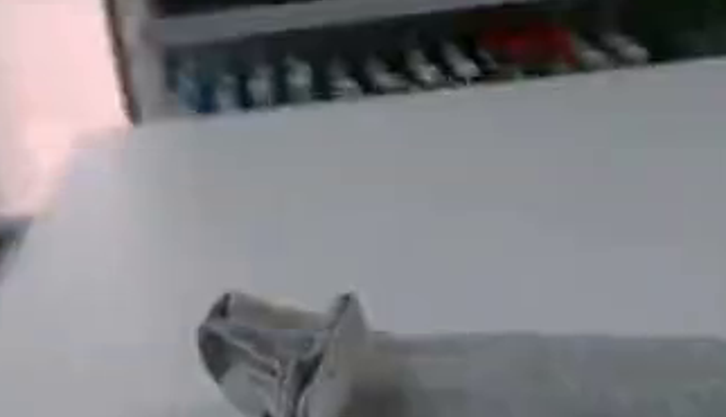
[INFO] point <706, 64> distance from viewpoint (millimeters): 583
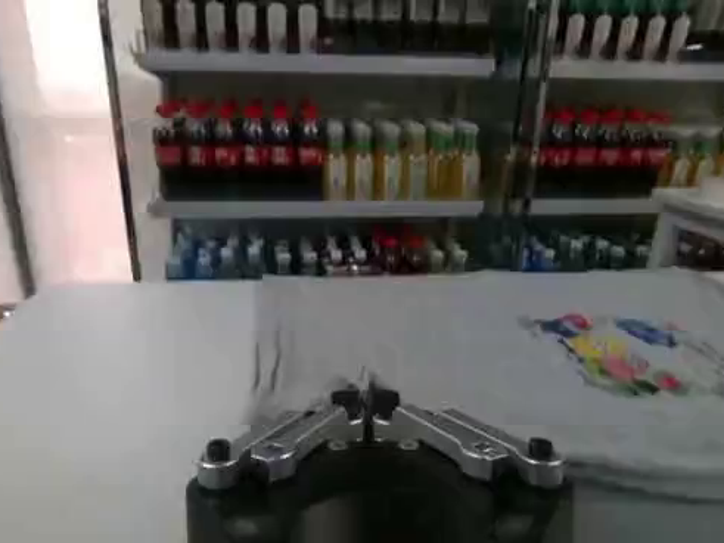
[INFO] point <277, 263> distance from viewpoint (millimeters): 1321
